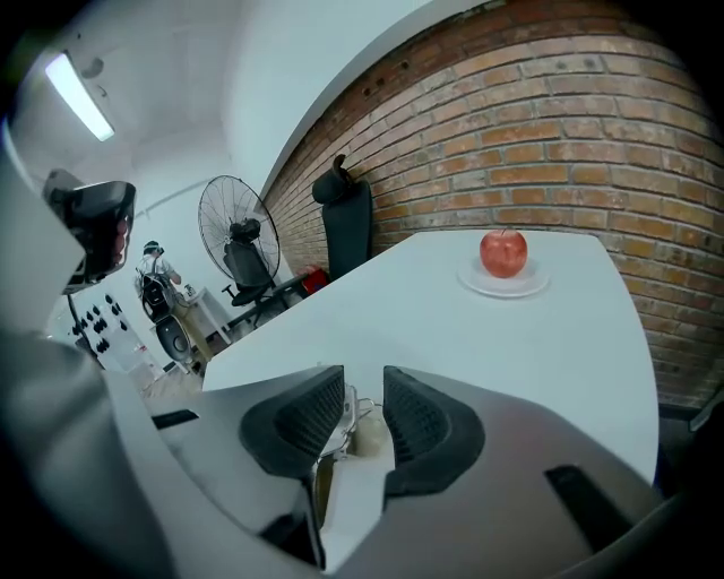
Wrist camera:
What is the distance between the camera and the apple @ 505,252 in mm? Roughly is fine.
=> 220 millimeters.
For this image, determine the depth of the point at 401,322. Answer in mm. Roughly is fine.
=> 247 millimeters.
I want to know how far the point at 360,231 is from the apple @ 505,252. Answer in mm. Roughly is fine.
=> 564 millimeters.
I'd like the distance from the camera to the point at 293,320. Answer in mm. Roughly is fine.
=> 361 millimeters.
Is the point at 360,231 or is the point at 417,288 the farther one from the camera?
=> The point at 360,231.
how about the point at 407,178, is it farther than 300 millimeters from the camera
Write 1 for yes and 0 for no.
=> 1
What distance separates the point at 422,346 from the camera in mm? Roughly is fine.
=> 196 millimeters.
